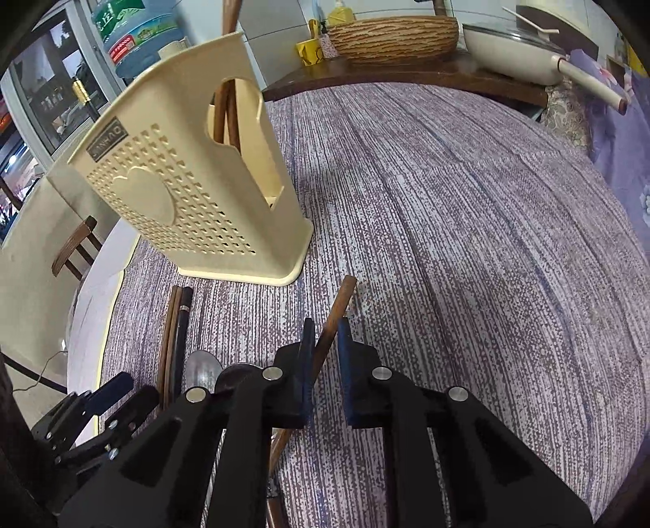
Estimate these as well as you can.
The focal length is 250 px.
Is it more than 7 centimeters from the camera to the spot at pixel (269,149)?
Yep.
